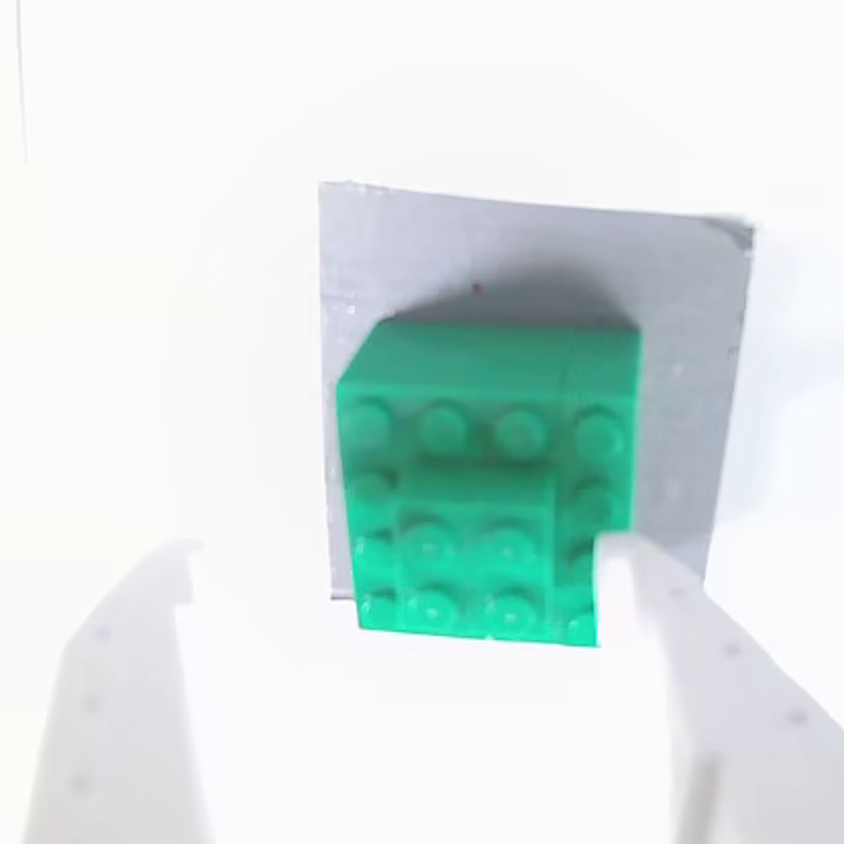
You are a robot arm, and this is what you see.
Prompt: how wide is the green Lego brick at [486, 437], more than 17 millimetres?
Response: yes

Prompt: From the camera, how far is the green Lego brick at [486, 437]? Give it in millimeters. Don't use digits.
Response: one hundred fifteen millimetres

